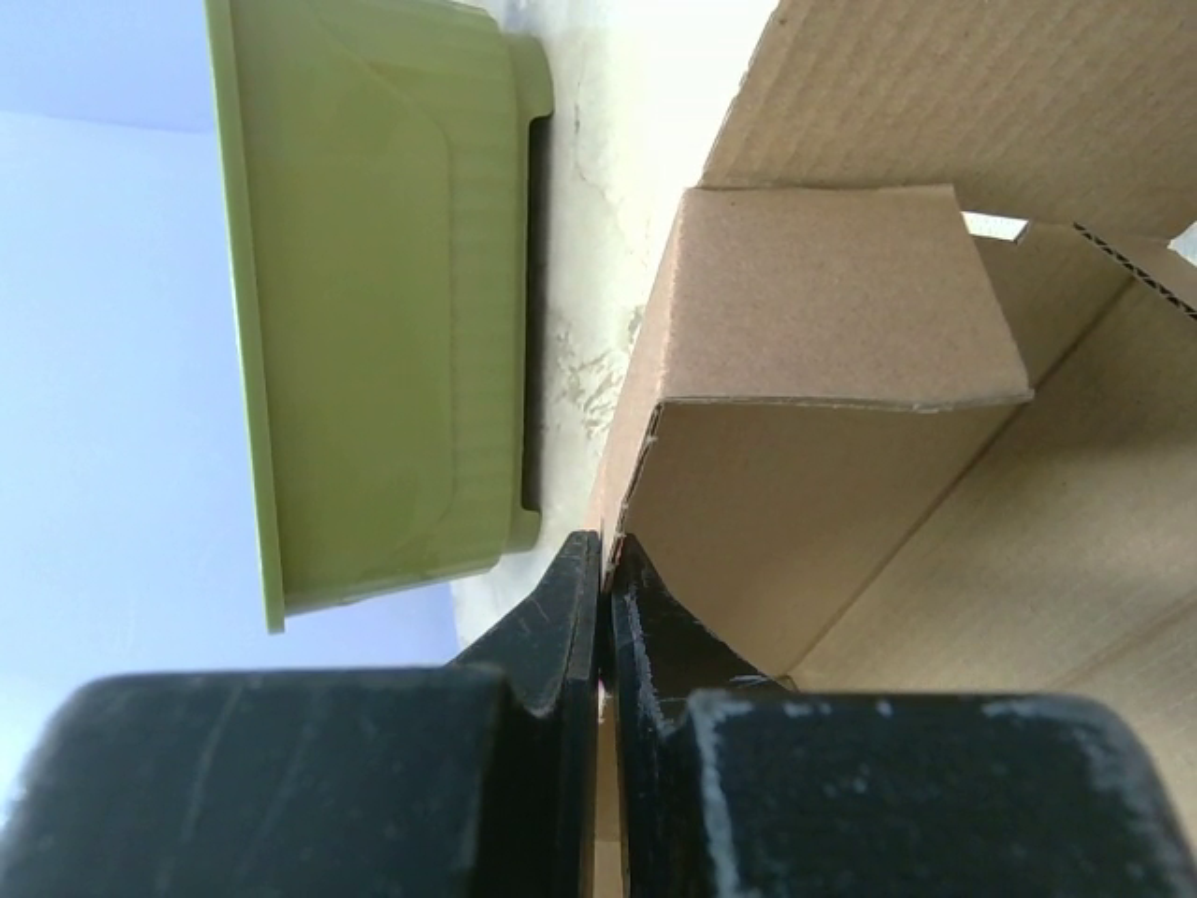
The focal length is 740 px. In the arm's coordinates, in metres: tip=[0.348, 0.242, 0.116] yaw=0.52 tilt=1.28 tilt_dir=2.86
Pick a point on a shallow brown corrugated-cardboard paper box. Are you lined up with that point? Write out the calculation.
Shallow brown corrugated-cardboard paper box: pixel (833, 472)
Spot straight below the gripper: (940, 514)
Offset right in the picture ≈ 0.000 m
Offset up in the picture ≈ 0.013 m
Picture right, in the arm's axes = (cos(yaw), sin(yaw)) = (cos(0.52), sin(0.52)) = (0.868, 0.497)
Picture up, in the arm's axes = (-sin(yaw), cos(yaw)) = (-0.497, 0.868)
Move = offset right × picture right + offset up × picture up = 0.000 × (0.868, 0.497) + 0.013 × (-0.497, 0.868) = (-0.006, 0.011) m
Target = tip + move = (0.348, 0.242) + (-0.006, 0.011) = (0.342, 0.253) m
Length of the move = √((-0.006)² + 0.011²) = 0.013 m
Lined up (within 0.02 m)? 0.013 < 0.02, so yes
